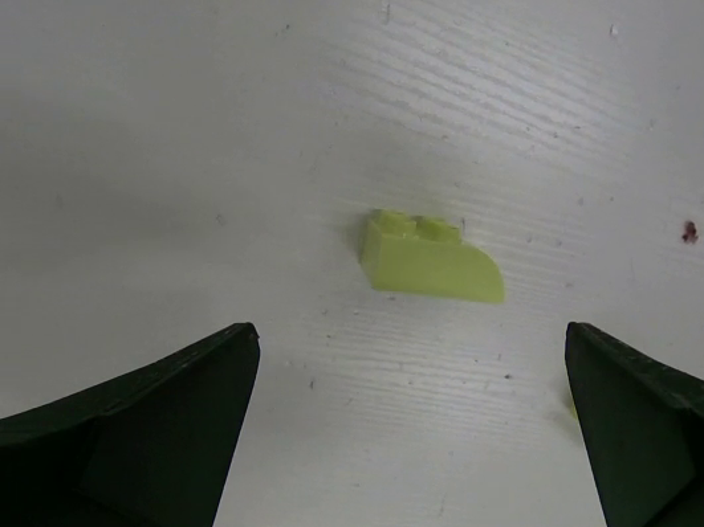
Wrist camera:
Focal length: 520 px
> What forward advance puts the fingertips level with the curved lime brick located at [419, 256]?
3.2 cm
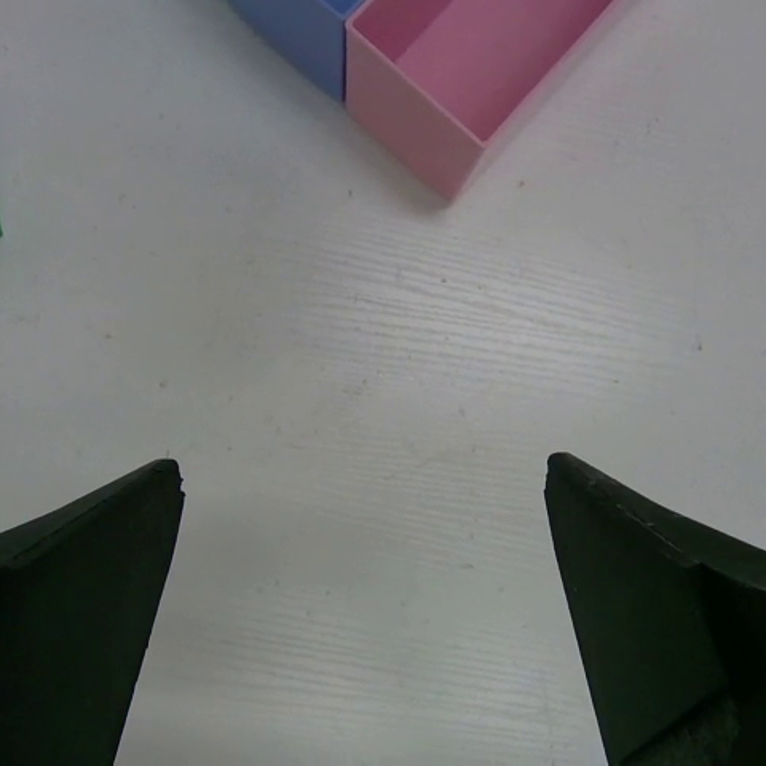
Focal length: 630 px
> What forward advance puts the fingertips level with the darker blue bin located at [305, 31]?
21.3 cm
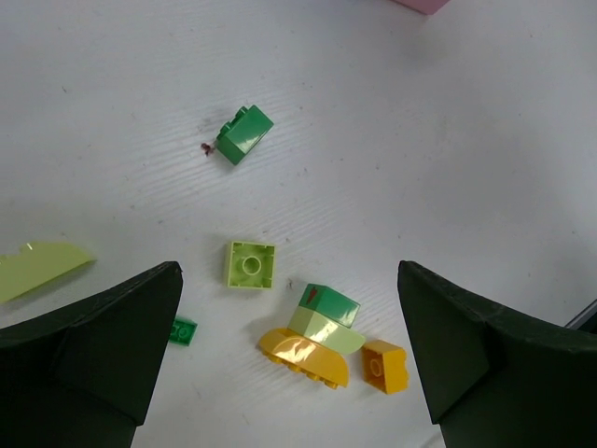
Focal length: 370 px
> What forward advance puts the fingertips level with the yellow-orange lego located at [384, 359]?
1.4 cm
